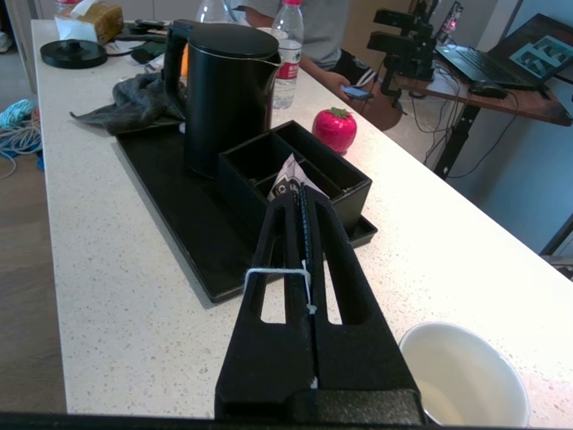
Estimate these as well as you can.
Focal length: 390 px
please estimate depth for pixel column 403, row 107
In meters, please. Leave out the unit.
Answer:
1.705
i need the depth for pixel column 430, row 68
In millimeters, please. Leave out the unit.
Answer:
1202
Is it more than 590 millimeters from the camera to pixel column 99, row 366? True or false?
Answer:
false
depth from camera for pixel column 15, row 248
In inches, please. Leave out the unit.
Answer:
57.5
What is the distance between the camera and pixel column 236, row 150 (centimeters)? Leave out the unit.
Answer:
52.0
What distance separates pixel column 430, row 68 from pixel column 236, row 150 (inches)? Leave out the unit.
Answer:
36.3
